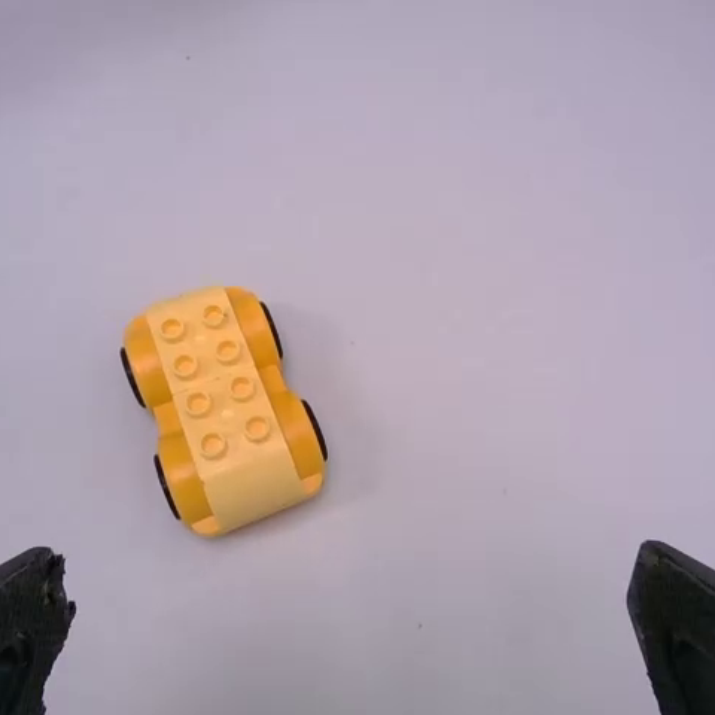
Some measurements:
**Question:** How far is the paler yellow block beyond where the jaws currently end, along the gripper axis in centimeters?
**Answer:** 10

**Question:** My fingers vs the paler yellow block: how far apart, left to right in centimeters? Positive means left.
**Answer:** 4

